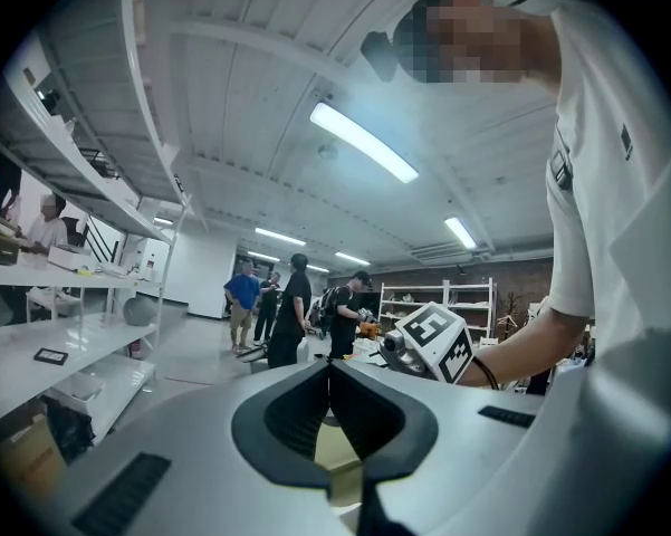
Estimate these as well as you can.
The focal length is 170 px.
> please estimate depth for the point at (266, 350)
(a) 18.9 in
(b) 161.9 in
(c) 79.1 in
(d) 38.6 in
c
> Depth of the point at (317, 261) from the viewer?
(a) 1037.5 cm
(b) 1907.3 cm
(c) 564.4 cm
c
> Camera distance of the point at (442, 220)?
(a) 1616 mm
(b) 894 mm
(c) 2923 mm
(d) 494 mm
c
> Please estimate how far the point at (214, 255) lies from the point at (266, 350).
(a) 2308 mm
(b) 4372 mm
b
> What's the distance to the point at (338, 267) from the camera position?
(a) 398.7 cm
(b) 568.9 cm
b
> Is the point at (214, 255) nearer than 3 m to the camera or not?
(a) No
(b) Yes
a
